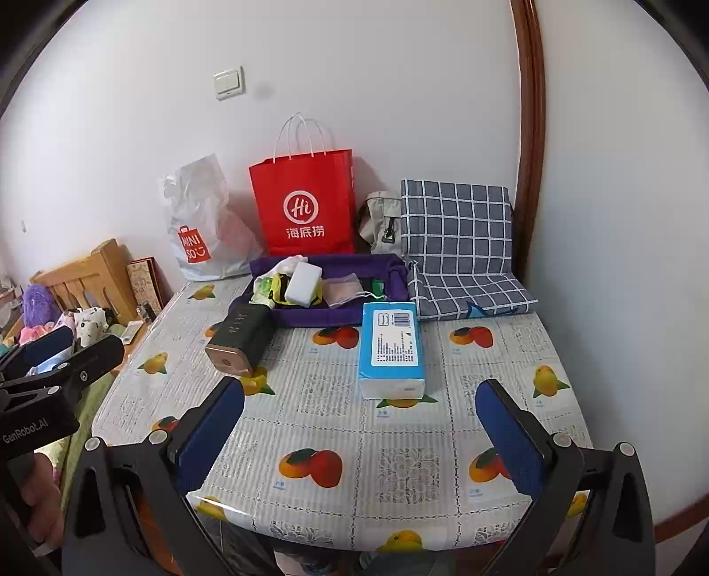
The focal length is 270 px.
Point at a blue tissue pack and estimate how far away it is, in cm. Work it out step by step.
Location: (392, 372)
Endpoints: (359, 350), (422, 350)
Size in the image = 422 − 359 = 63 px
Actual size ≈ 9.0 cm
Distance from the camera = focal length × actual size ÷ size in the image = 270 × 9.0 ÷ 63 = 38.6 cm
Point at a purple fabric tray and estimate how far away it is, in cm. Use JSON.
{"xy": [385, 266], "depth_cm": 63.7}
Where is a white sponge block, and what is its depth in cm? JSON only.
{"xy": [306, 277], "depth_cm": 52.3}
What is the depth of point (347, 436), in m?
0.34
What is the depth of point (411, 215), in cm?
55.4
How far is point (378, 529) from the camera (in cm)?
23.4
